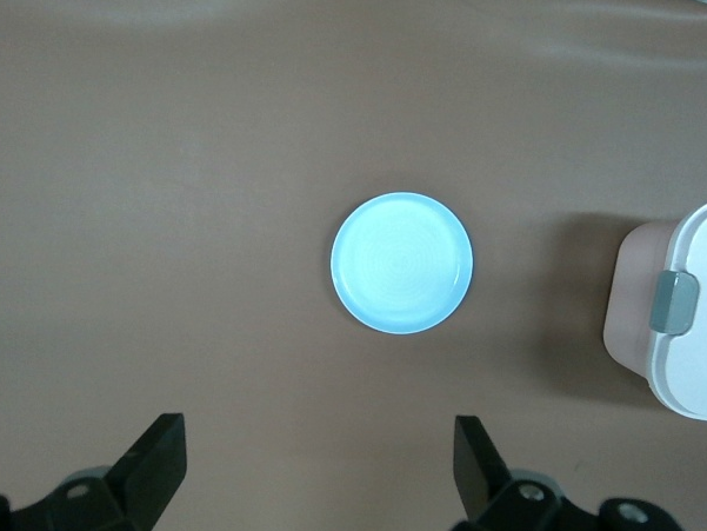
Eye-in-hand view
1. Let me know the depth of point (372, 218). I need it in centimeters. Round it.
61
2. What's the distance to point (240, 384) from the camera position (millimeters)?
623
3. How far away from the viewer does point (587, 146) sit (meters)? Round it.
0.61
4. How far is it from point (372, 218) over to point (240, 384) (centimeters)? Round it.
29
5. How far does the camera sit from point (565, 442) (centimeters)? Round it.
64
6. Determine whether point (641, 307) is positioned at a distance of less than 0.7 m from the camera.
yes
